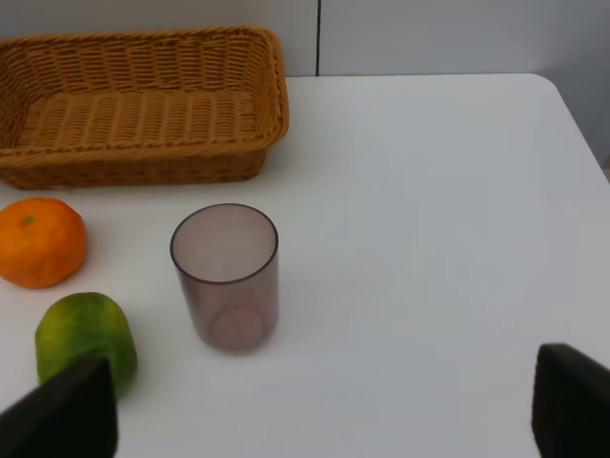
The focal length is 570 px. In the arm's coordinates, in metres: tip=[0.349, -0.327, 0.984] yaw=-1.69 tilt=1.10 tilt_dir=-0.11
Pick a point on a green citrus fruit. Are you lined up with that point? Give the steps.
Green citrus fruit: pixel (86, 334)
Going straight down, the gripper lands: below the picture
Offset right in the picture ≈ -0.147 m
Offset up in the picture ≈ 0.136 m
Picture right, in the arm's axes = (cos(yaw), sin(yaw)) = (cos(-1.69), sin(-1.69)) = (-0.119, -0.993)
Picture up, in the arm's axes = (-sin(yaw), cos(yaw)) = (0.993, -0.119)
Move = offset right * picture right + offset up * picture up = -0.147 * (-0.119, -0.993) + 0.136 * (0.993, -0.119) = (0.153, 0.130) m
Goal = tip + move = (0.349, -0.327) + (0.153, 0.130) = (0.502, -0.197) m
Distance to move = sqrt(0.153^2 + 0.130^2) = 0.201 m
Lined up (within 0.02 m)? 0.201 >= 0.02, so no
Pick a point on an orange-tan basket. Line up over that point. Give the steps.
Orange-tan basket: pixel (143, 167)
Going straight down, the gripper lands: below the picture
Offset right in the picture ≈ -0.152 m
Offset up in the picture ≈ 0.324 m
Picture right, in the arm's axes = (cos(yaw), sin(yaw)) = (cos(-1.69), sin(-1.69)) = (-0.119, -0.993)
Picture up, in the arm's axes = (-sin(yaw), cos(yaw)) = (0.993, -0.119)
Move = offset right * picture right + offset up * picture up = -0.152 * (-0.119, -0.993) + 0.324 * (0.993, -0.119) = (0.340, 0.112) m
Goal = tip + move = (0.349, -0.327) + (0.340, 0.112) = (0.689, -0.215) m
Distance to move = sqrt(0.340^2 + 0.112^2) = 0.358 m
Lined up already (within 0.02 m)? 0.358 >= 0.02, so no
